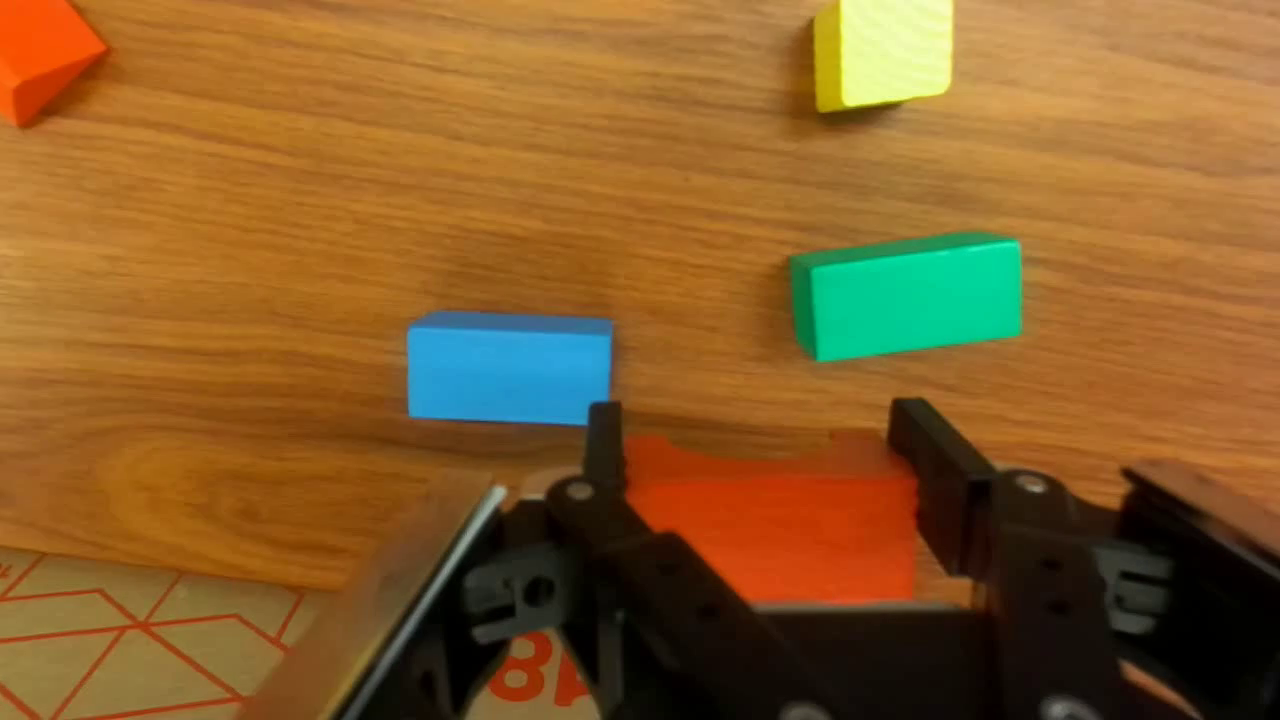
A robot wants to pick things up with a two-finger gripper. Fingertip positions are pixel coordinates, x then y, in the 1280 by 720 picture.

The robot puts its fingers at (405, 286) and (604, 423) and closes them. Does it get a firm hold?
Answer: Yes

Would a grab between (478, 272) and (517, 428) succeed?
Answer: Yes

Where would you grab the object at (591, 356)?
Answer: [[519, 278], [521, 426]]

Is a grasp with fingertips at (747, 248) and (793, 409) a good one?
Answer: No

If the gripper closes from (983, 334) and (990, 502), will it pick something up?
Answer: No

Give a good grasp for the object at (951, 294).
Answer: [[887, 208], [893, 367]]

